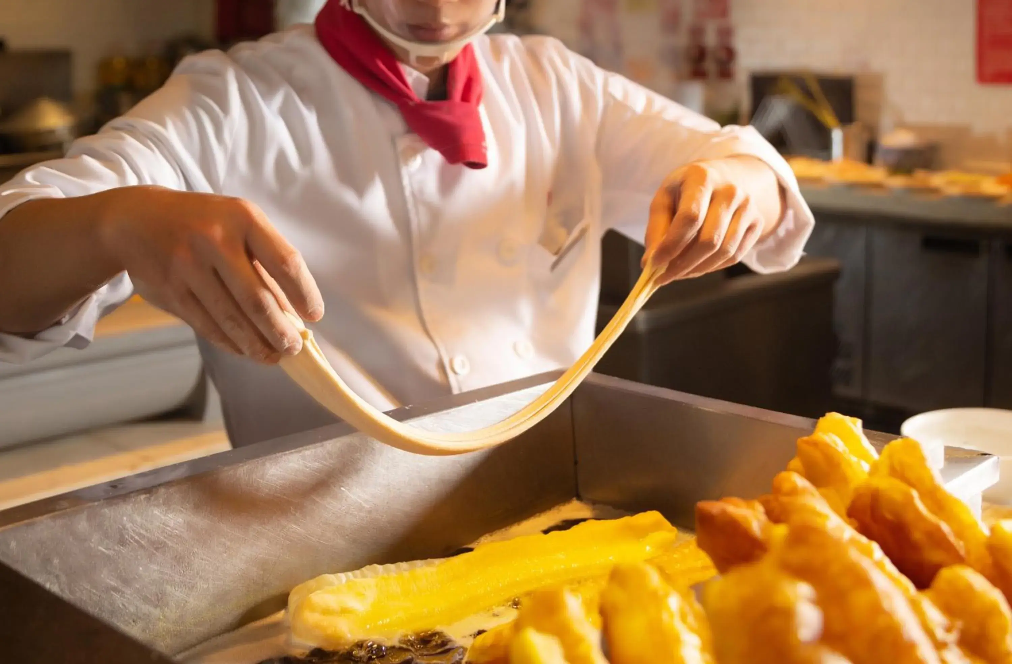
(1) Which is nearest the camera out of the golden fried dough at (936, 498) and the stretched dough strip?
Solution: The golden fried dough.
